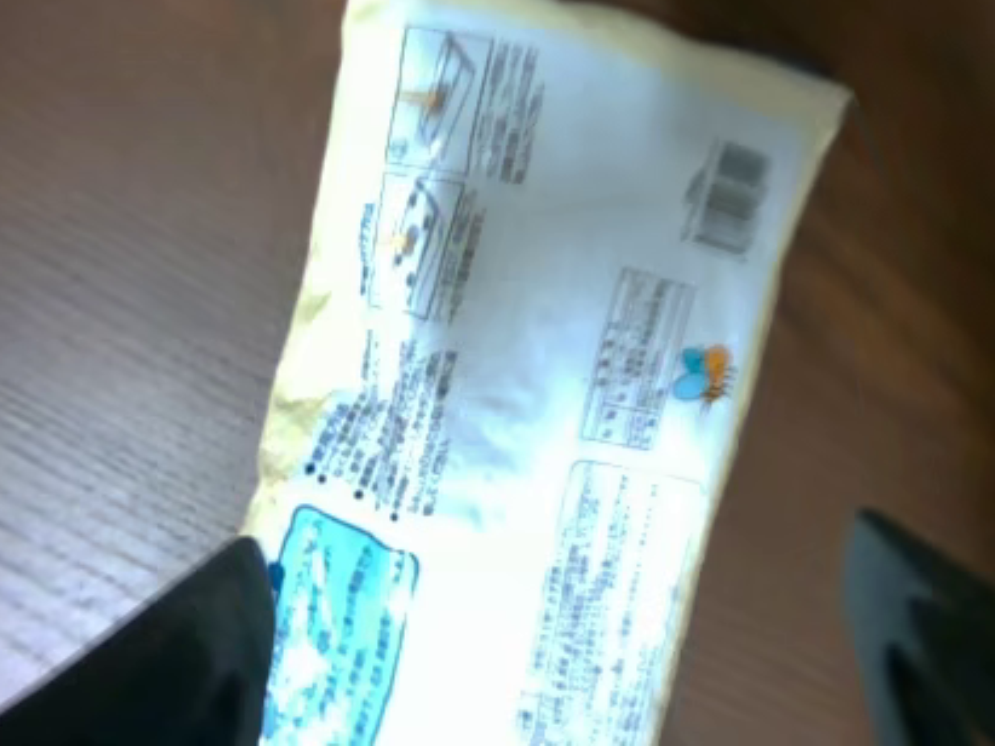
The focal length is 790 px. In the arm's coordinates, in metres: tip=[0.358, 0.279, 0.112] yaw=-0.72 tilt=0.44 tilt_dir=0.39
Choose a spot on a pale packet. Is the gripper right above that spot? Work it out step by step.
Pale packet: at (524, 335)
Spot straight below the gripper: (457, 435)
Error right in the picture: about 0.016 m
Error up in the picture: about 0.024 m
Picture right, in the arm's axes = (cos(yaw), sin(yaw)) = (cos(-0.72), sin(-0.72)) = (0.752, -0.659)
Picture up, in the arm's axes = (-sin(yaw), cos(yaw)) = (0.659, 0.752)
Move = error right * picture right + error up * picture up = 0.016 * (0.752, -0.659) + 0.024 * (0.659, 0.752) = (0.028, 0.008) m
Goal = tip + move = (0.358, 0.279) + (0.028, 0.008) = (0.386, 0.287) m
Length of the move = sqrt(0.028^2 + 0.008^2) = 0.029 m
Lined up (within 0.02 m)? 0.029 >= 0.02, so no
